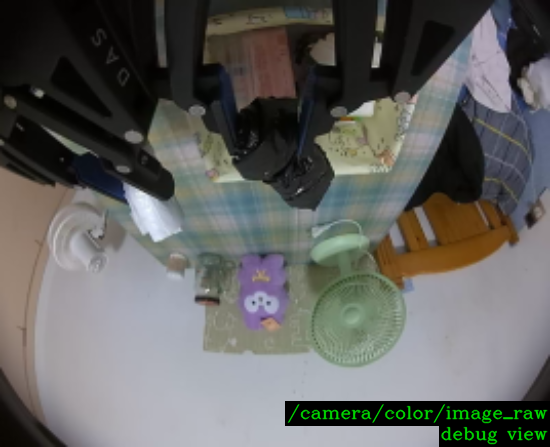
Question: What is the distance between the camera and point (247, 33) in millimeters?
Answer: 143 mm

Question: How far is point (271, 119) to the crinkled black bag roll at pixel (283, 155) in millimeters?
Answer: 19 mm

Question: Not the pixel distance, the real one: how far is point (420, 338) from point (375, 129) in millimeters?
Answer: 656 mm

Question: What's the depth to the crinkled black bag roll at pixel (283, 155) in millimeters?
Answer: 104 mm

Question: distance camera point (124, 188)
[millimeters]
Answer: 107 mm

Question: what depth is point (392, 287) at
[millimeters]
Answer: 368 mm

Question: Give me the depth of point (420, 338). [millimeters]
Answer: 445 mm

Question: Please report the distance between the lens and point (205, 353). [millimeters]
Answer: 498 mm

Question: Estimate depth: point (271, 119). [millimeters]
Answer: 97 mm

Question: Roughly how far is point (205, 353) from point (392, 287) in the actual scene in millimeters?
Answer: 542 mm

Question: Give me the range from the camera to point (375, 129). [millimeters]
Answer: 206 mm

